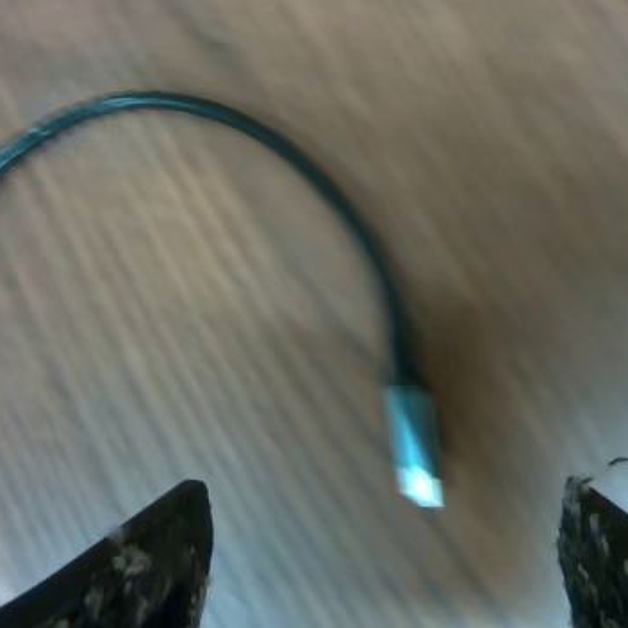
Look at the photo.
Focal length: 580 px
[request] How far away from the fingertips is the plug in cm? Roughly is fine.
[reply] 5
